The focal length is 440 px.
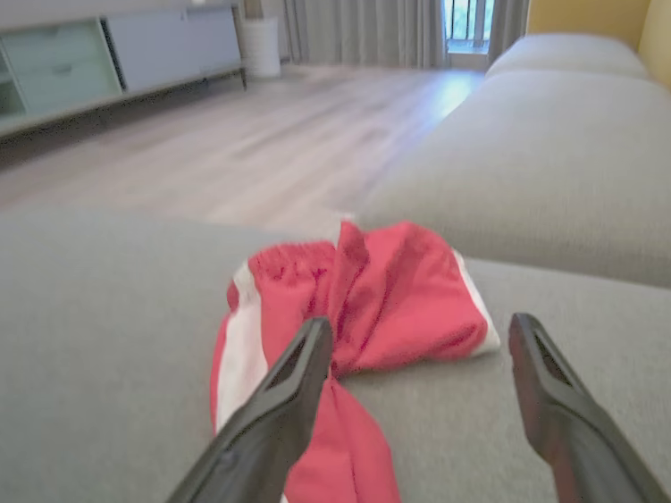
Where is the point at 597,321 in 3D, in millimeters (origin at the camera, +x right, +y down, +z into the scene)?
(197, 52, 303)

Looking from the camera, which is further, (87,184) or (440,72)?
(440,72)

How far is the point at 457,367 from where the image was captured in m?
0.269

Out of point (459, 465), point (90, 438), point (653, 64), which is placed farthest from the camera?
point (653, 64)

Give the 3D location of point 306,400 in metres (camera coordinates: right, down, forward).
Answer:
(-0.006, 0.029, 0.085)

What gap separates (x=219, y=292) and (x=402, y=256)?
15.8cm

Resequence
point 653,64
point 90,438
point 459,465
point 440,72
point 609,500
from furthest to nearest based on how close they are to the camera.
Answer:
point 440,72 → point 653,64 → point 90,438 → point 459,465 → point 609,500

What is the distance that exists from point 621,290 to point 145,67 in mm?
2546

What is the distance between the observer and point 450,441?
22.3cm

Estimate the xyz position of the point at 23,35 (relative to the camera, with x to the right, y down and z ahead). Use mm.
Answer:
(-1182, -823, 1939)

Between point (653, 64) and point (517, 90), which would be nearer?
point (517, 90)

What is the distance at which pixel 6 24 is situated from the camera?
1.866 meters

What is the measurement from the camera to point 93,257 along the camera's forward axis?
0.464 metres

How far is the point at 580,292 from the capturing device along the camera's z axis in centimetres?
34.0

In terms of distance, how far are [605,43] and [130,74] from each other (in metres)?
2.194

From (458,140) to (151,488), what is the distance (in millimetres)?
681

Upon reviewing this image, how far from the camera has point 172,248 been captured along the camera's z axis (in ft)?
1.534

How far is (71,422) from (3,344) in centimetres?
11.8

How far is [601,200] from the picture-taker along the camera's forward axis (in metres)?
0.520

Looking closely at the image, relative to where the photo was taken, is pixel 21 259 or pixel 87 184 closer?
pixel 21 259

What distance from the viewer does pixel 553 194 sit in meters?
0.548

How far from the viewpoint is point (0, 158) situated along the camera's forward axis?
2117 mm

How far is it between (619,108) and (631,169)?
386 millimetres
